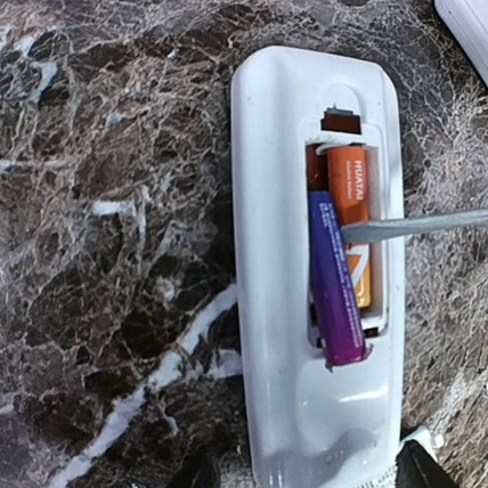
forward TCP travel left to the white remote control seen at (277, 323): 1.4 cm.
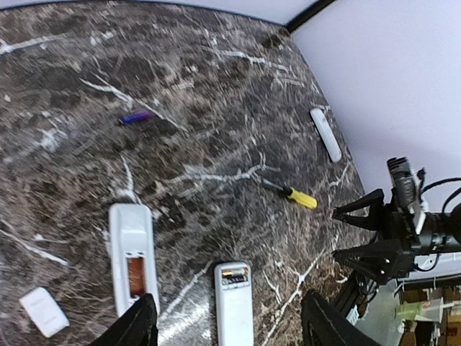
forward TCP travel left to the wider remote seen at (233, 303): 14.3 cm.
